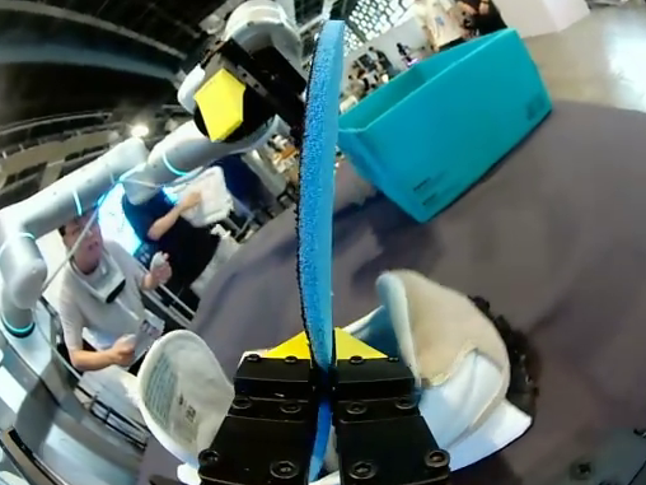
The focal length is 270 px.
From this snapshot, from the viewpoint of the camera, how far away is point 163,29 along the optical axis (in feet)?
11.690

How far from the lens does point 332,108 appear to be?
0.064 metres

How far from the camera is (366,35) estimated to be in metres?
5.499

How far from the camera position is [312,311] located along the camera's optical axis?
82 millimetres

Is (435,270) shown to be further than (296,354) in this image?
Yes

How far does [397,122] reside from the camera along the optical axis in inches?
10.14

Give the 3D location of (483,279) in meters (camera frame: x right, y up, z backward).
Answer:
(0.137, -0.033, -0.198)

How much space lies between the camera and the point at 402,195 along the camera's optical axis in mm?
313

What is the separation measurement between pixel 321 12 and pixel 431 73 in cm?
765.4

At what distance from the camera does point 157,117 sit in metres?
5.448

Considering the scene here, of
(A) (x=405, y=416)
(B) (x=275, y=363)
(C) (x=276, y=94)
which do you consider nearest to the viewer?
(A) (x=405, y=416)

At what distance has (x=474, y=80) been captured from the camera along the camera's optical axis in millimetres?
240

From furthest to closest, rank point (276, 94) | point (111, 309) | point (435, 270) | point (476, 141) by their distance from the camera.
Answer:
point (111, 309) → point (476, 141) → point (435, 270) → point (276, 94)

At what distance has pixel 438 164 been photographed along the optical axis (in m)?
0.282

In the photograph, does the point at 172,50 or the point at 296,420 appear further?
the point at 172,50

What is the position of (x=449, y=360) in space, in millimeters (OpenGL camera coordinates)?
(45, -43, -81)

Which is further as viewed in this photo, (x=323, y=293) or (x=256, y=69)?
(x=256, y=69)

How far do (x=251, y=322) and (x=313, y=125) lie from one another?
1.445ft

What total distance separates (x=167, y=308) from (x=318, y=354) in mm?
2823

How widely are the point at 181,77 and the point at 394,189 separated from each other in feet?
23.626

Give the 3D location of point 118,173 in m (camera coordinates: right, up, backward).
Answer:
(-0.505, 0.163, -0.504)

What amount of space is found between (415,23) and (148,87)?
22.859 feet

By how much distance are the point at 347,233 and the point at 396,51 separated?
23.359ft
